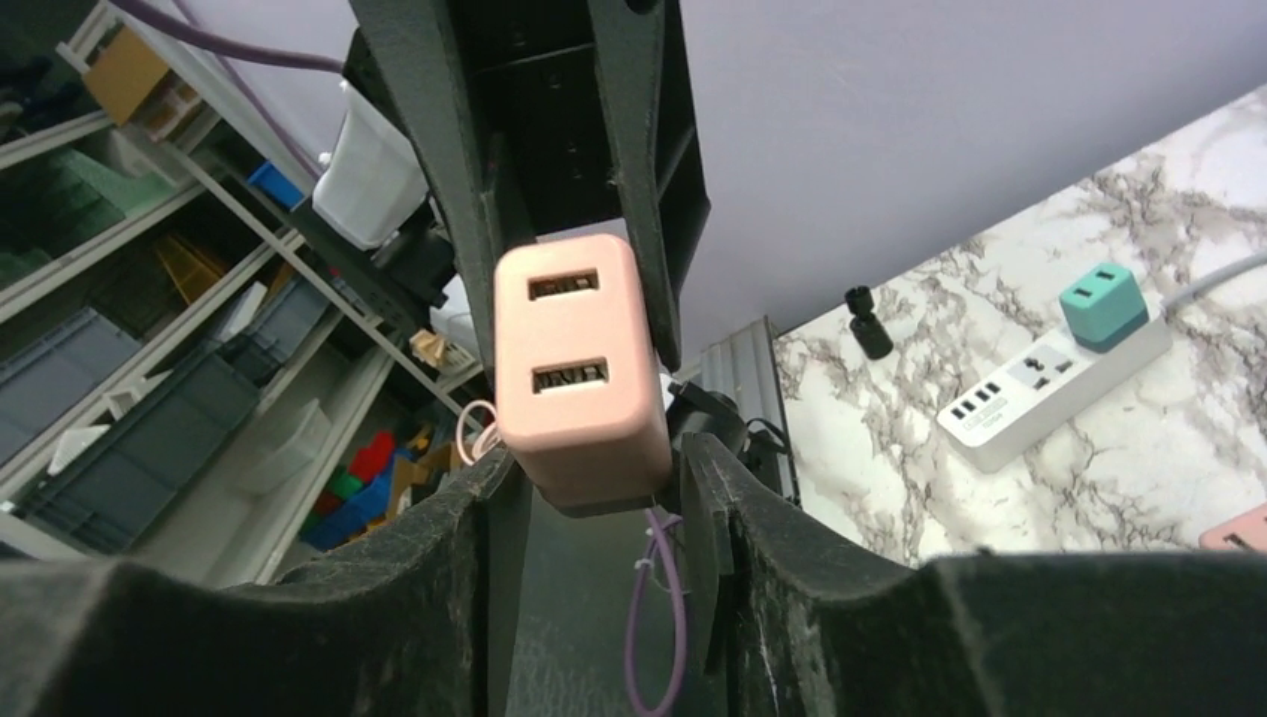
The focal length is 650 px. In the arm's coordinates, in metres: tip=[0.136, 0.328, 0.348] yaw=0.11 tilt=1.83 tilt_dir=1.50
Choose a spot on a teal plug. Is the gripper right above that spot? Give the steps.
Teal plug: at (1101, 302)
Spot straight below the gripper: (608, 442)
Error right in the image ≈ 0.200 m
Error up in the image ≈ 0.255 m
Image right, in the arm's axes = (cos(yaw), sin(yaw)) = (cos(0.11), sin(0.11)) = (0.994, 0.110)
Image up, in the arm's axes = (-sin(yaw), cos(yaw)) = (-0.110, 0.994)
Move = error right · image right + error up · image up = 0.200 · (0.994, 0.110) + 0.255 · (-0.110, 0.994) = (0.171, 0.275) m
Target = tip + move = (0.136, 0.328) + (0.171, 0.275) = (0.307, 0.603) m
Distance to move = √(0.171² + 0.275²) = 0.324 m
Lined up (within 0.02 m)? 0.324 ≥ 0.02, so no
